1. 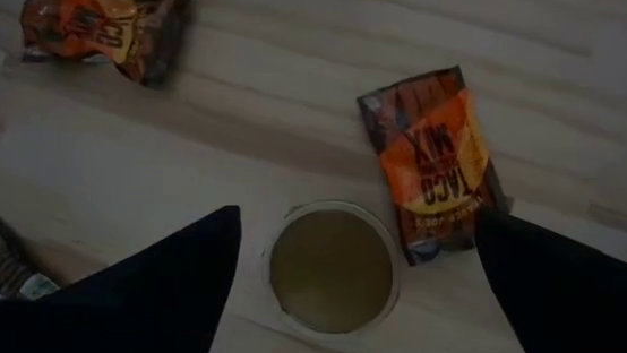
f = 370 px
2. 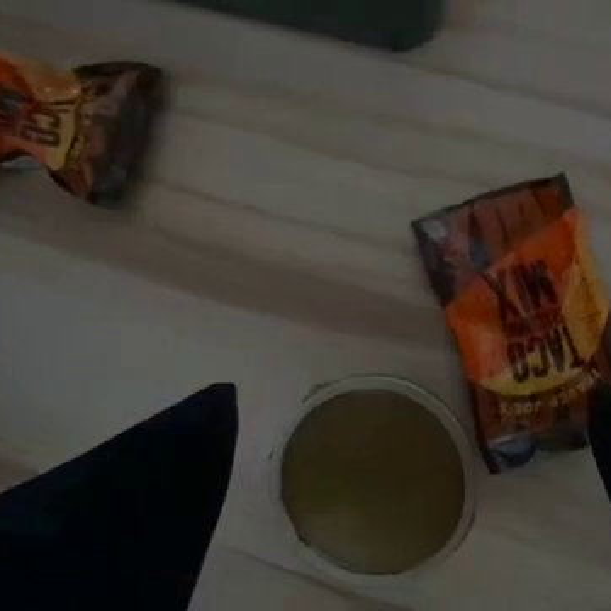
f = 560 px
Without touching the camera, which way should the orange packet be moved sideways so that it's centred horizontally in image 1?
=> left
